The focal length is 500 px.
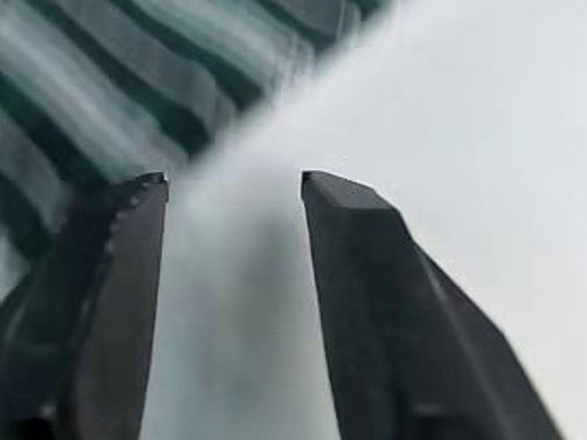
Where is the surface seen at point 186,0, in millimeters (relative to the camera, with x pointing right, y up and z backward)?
(-29, 59, -128)

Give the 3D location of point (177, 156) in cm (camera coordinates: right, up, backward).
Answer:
(-2.7, 1.5, -11.6)

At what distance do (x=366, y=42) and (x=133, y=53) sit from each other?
6.1cm

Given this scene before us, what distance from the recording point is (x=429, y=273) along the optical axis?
0.07 m

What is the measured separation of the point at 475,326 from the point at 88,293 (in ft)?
0.15

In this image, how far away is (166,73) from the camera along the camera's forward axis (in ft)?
0.41

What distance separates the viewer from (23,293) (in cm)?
5.8

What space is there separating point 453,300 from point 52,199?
9.1cm

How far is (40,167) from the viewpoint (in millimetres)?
115

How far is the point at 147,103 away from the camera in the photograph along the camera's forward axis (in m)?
0.12

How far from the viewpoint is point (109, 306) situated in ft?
0.20

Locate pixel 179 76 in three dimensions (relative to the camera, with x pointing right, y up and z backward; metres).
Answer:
(-0.029, 0.037, -0.123)

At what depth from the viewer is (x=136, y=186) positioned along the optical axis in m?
0.08

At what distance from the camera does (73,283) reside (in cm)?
5.9

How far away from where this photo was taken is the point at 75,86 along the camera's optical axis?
0.12 meters
